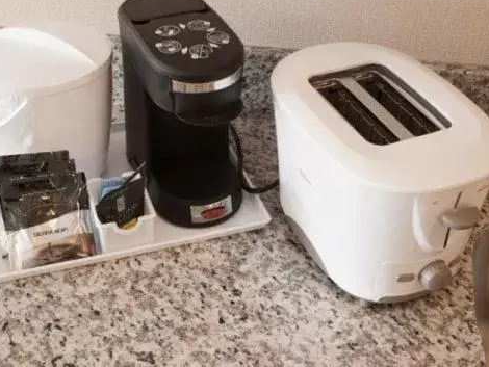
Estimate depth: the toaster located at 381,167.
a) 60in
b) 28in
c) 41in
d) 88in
c)
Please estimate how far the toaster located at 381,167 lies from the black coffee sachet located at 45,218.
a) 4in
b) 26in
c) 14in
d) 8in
c)
